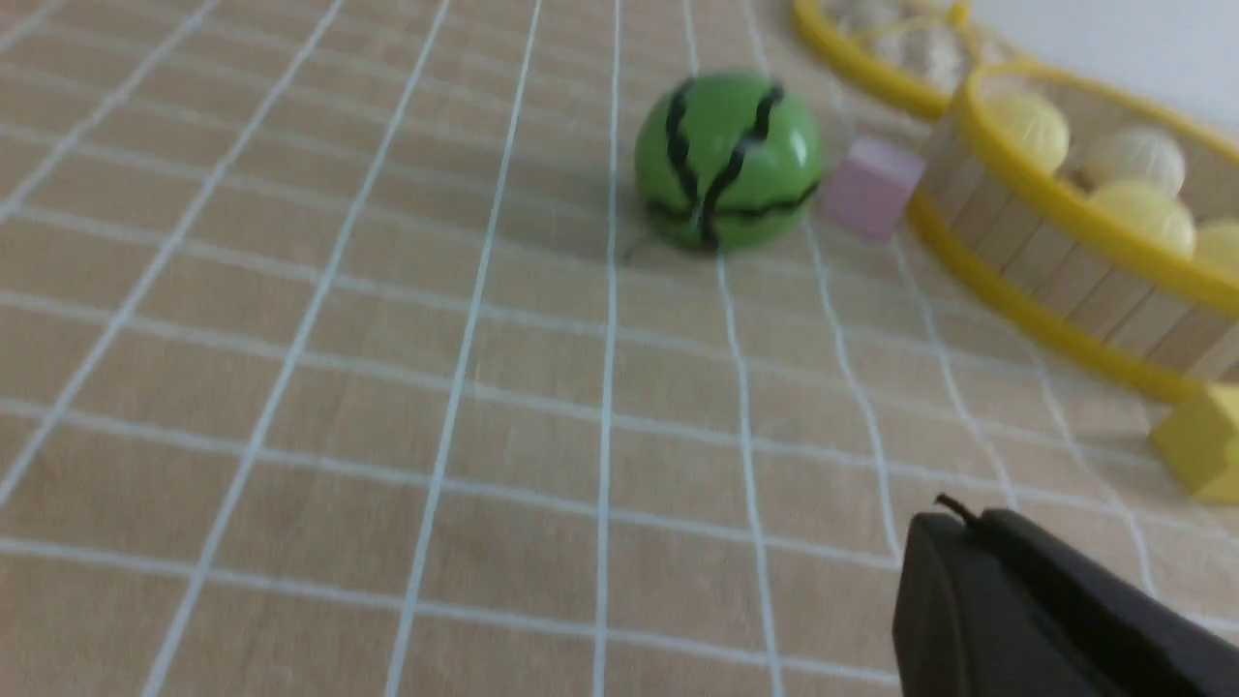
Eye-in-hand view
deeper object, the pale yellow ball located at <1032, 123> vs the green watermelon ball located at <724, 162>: pale yellow ball
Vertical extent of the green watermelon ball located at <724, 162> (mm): 66
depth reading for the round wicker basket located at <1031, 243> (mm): 386
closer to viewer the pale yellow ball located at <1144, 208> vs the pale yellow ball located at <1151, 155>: pale yellow ball located at <1144, 208>
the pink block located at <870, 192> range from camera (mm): 409
